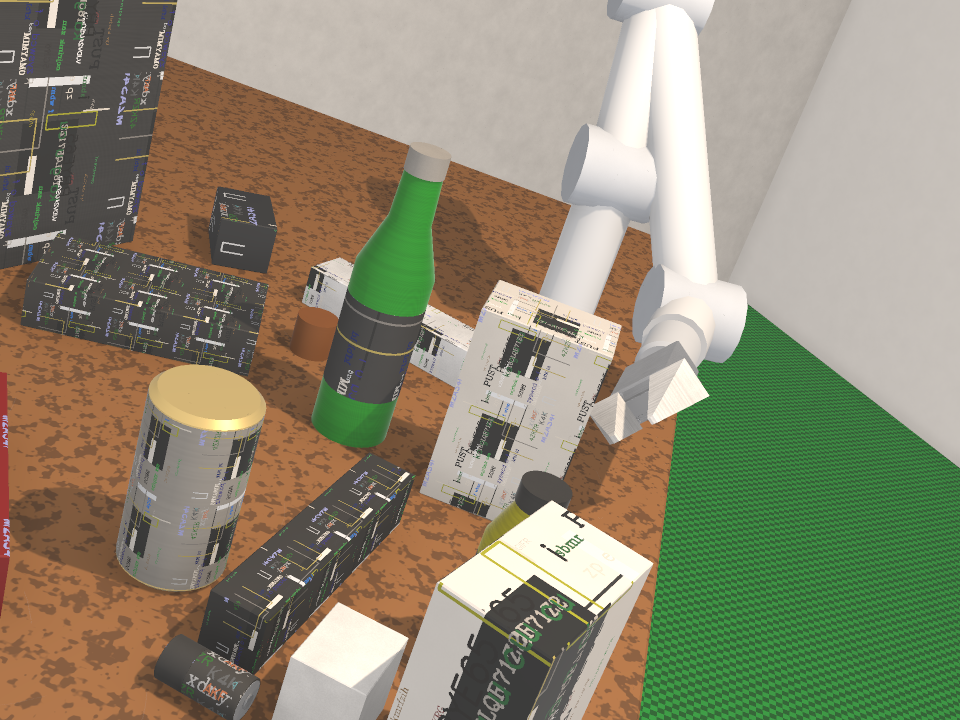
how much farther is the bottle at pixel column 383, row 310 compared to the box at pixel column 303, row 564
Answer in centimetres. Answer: 16
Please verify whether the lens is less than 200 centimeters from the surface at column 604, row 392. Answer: Yes
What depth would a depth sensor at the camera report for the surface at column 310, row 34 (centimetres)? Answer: 315
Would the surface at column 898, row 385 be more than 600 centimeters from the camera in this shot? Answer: No
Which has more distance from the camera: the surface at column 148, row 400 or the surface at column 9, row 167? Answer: surface at column 9, row 167
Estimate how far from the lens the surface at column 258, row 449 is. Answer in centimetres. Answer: 84
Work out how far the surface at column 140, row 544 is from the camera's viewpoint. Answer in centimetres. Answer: 67
